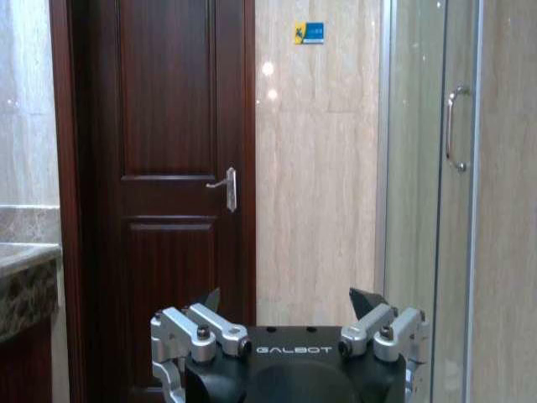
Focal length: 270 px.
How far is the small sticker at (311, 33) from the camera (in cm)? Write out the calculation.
True span ~ 11.3 cm
Opposite edges: (295, 33), (323, 33)
Span in the image = 323 - 295 = 28 px
Depth = focal length * true span / span in the image = 270 * 11.3 / 28 = 109.0 cm
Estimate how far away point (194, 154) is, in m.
1.222
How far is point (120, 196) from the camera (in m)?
1.230
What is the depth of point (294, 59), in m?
1.109
